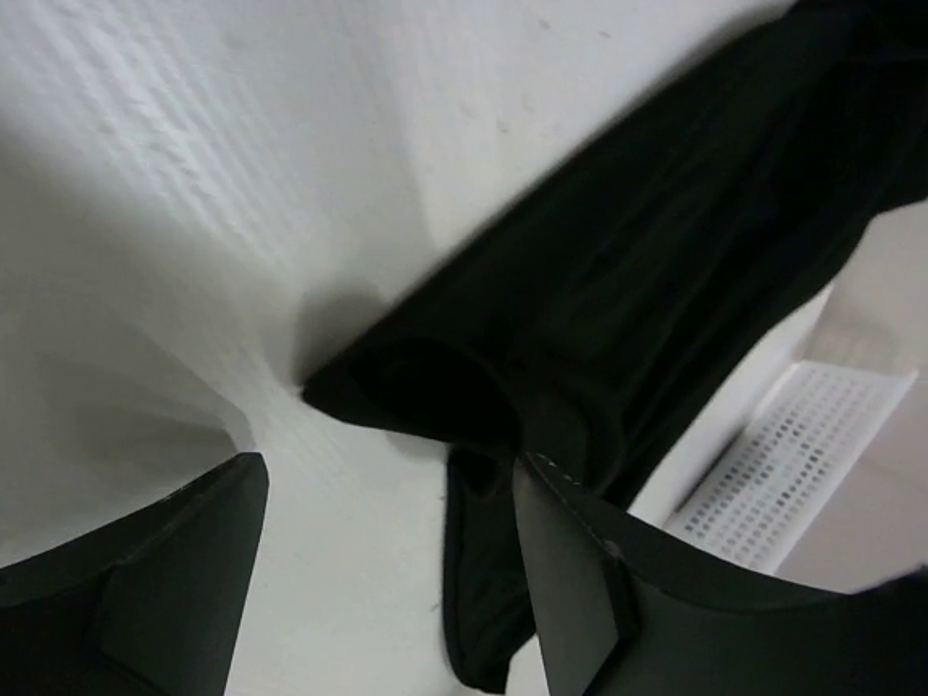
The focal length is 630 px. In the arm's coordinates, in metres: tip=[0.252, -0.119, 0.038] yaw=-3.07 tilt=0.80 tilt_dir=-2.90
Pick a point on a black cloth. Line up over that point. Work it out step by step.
Black cloth: pixel (576, 335)
Spot straight below the gripper: (323, 418)
Gap right in the picture ≈ 0.121 m
Gap up in the picture ≈ -0.038 m (as if seen from straight overhead; perspective puts the point's pixel above the landing spot)
Picture right, in the arm's axes = (cos(yaw), sin(yaw)) = (cos(-3.07), sin(-3.07)) = (-0.997, -0.072)
Picture up, in the arm's axes = (-sin(yaw), cos(yaw)) = (0.072, -0.997)
Move = gap right × picture right + gap up × picture up = 0.121 × (-0.997, -0.072) + (-0.038) × (0.072, -0.997) = (-0.123, 0.029) m
Target = tip + move = (0.252, -0.119) + (-0.123, 0.029) = (0.129, -0.090) m
Distance to move = √((-0.123)² + 0.029²) = 0.126 m
Already lined up (within 0.02 m)? 0.126 ≥ 0.02, so no
